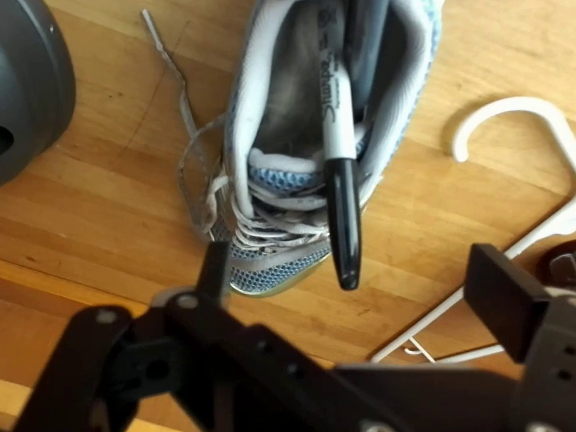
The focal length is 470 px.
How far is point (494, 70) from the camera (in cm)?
25.7
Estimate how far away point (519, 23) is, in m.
0.239
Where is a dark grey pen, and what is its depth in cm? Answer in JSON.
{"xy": [364, 33], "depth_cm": 15.4}
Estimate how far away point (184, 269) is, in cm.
42.0
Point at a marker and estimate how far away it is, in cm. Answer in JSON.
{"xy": [336, 87], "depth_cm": 17.3}
